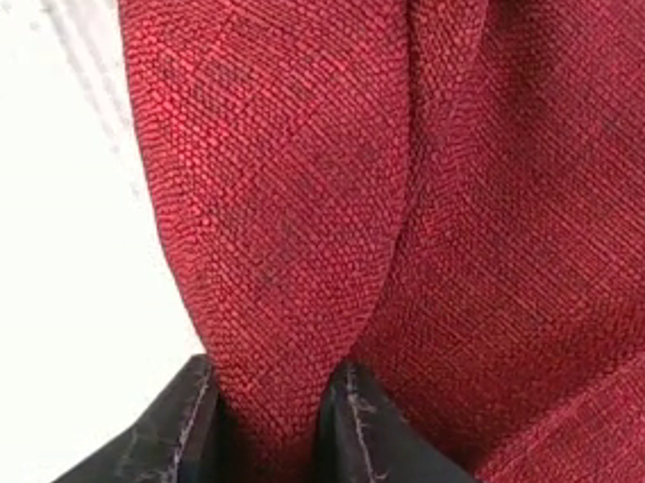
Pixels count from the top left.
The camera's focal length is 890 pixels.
point (244, 225) or point (32, 155) nearer to camera
Point (244, 225).
How much distance lies between point (244, 225) and point (387, 82), point to point?
Approximately 2.8 centimetres.
What's the z-distance of point (516, 32) from the camera?
Approximately 13.9 centimetres.
Distance from camera to point (339, 307): does it exceed 7.5 centimetres? Return a boolean.
True
depth of point (553, 96)
Approximately 14.0 centimetres.
Distance of point (566, 357) from the lens?
Approximately 14.6 centimetres.
What's the depth of point (387, 82) in this frame?
Approximately 12.7 centimetres.
